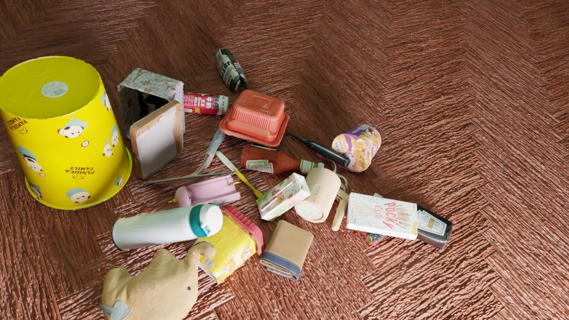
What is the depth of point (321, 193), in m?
0.917
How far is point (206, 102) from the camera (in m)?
1.088
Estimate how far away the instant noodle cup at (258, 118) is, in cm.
108.2
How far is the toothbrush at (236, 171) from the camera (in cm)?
100.2
